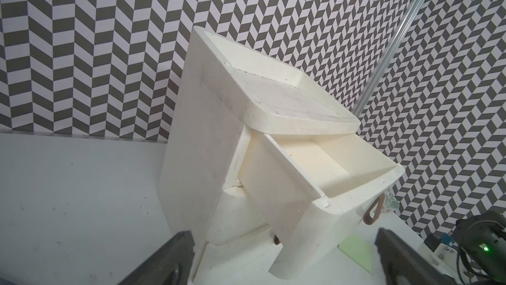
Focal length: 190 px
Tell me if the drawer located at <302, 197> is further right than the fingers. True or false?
true
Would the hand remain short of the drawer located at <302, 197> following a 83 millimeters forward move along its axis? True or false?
false
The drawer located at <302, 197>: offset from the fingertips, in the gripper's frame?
21 millimeters to the right, then 33 millimeters down, then 55 millimeters forward
